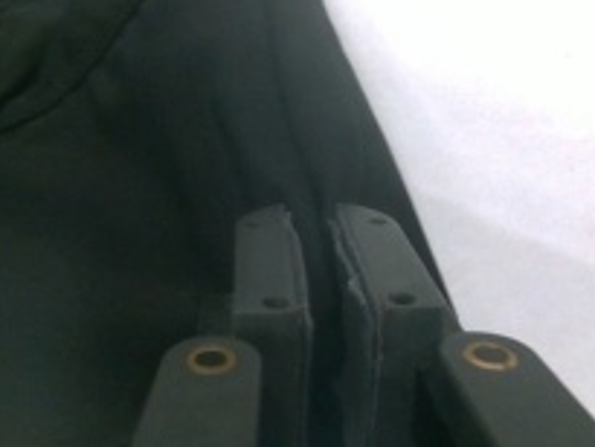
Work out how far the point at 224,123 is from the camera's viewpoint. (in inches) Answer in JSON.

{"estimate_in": 5.3}

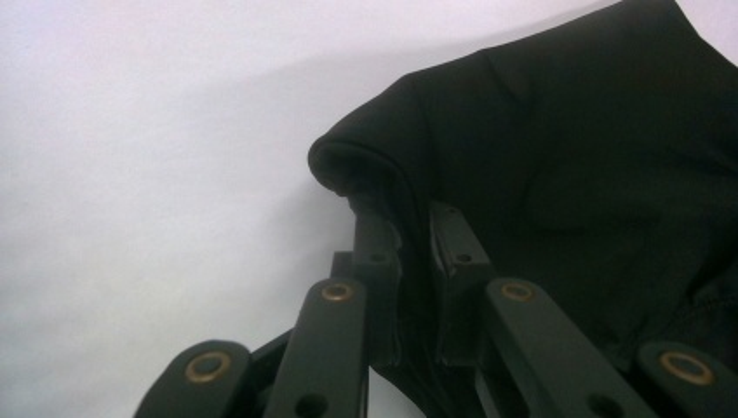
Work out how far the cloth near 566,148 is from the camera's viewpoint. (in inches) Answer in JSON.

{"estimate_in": 6.4}

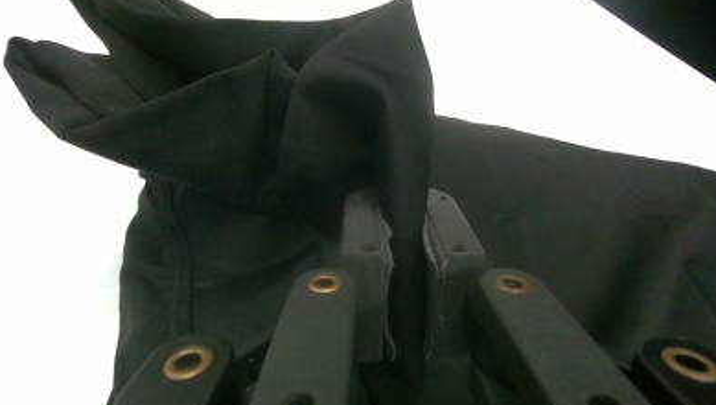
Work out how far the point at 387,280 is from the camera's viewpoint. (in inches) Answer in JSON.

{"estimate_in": 3.3}

